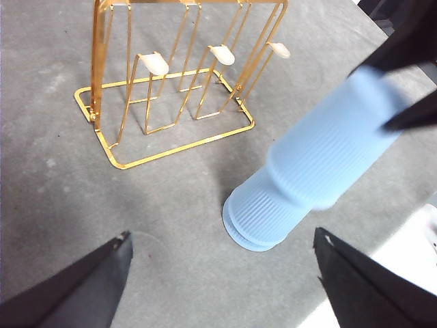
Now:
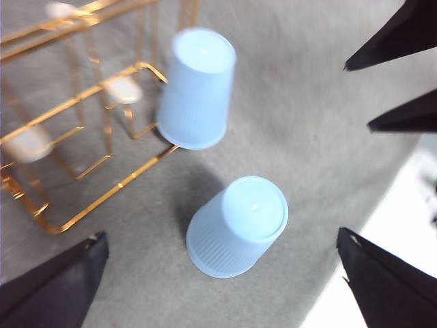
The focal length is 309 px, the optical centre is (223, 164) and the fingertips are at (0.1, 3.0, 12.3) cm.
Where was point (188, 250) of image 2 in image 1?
[223, 216]
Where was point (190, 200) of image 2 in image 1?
[231, 179]
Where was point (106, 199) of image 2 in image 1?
[164, 156]
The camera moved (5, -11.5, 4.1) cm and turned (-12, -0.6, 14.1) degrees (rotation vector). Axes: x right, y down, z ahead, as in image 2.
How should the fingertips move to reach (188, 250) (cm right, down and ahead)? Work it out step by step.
Same point in image 1: (223, 216)
Lens distortion: small
Without the rotation = (223, 216) rotated by (12, 0.6, -14.1) degrees = (231, 150)
Shift in y = 150 − 250 = -100 px
Pixels from centre = 150 − 164 = -14 px
Depth = (focal length × move down − pixels from centre × move ahead) ÷ shift = (309 × (-11.5) − (-14) × 4.1) ÷ (-100) = (-3553.5 − (-57.4)) ÷ (-100) = -3496.1 ÷ (-100) = 35.0 cm
Right of the camera = (x − centre x) × depth ÷ focal length = (188 − 223) × 35.0 ÷ 309 = -4.0 cm
Down from the camera = (y − centre y) × depth ÷ focal length = (250 − 164) × 35.0 ÷ 309 = 9.7 cm
Offset = (right, down, depth) − fingertips = (-4.0, 9.7, 35.0) − (0.1, 3.0, 12.3) = (-4.1, 6.7, 22.7) cm
Between the fingers? no
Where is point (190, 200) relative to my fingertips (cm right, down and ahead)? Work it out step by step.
Same point in image 1: (231, 179)
Lens distortion: small
Without the rotation = (231, 179) rotated by (12, 0.6, -14.1) degrees = (230, 112)
Shift in y = 112 − 200 = -88 px
Pixels from centre = 112 − 164 = -52 px
Depth = (focal length × move down − pixels from centre × move ahead) ÷ shift = (309 × (-11.5) − (-52) × 4.1) ÷ (-88) = (-3553.5 − (-213.2)) ÷ (-88) = -3340.3 ÷ (-88) = 38.0 cm
Right of the camera = (x − centre x) × depth ÷ focal length = (190 − 223) × 38.0 ÷ 309 = -4.1 cm
Down from the camera = (y − centre y) × depth ÷ focal length = (200 − 164) × 38.0 ÷ 309 = 4.4 cm
Offset = (right, down, depth) − fingertips = (-4.1, 4.4, 38.0) − (0.1, 3.0, 12.3) = (-4.2, 1.4, 25.7) cm
Between the fingers? no
